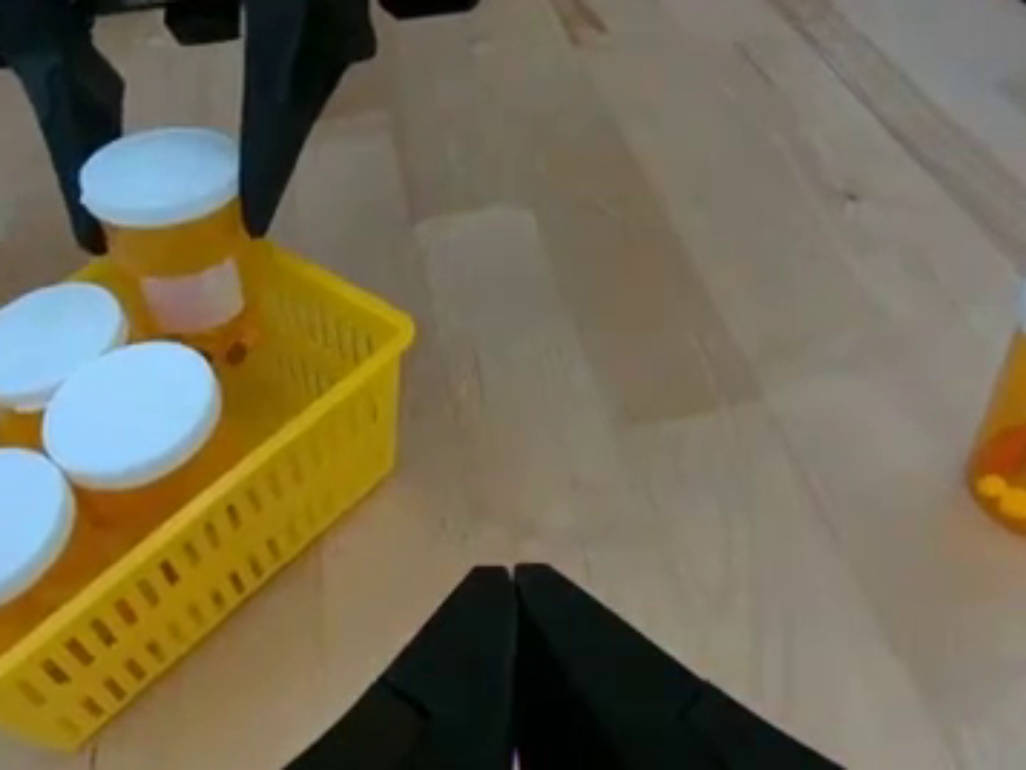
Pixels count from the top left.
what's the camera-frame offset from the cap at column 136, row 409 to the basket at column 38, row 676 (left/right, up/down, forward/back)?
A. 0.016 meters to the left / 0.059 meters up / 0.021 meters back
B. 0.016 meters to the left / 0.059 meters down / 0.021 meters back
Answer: B
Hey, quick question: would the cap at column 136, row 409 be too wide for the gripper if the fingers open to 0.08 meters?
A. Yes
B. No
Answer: B
